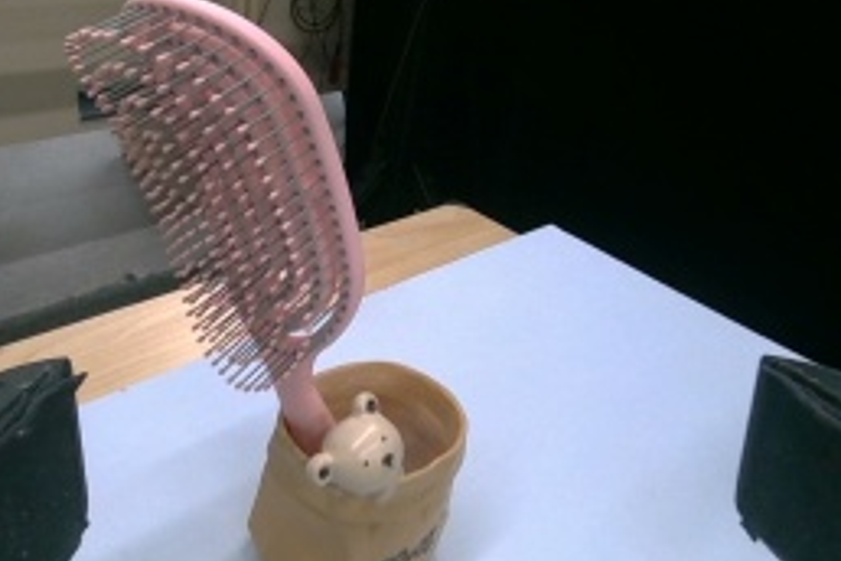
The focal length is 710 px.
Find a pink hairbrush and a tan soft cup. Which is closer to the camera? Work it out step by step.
Pink hairbrush: pixel (236, 197), depth ≈ 20.1 cm
Tan soft cup: pixel (363, 516), depth ≈ 25.5 cm
Depths: 20.1 < 25.5
Closer: pink hairbrush
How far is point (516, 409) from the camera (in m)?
0.413
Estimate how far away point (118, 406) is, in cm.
37.7
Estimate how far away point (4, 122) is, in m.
1.297
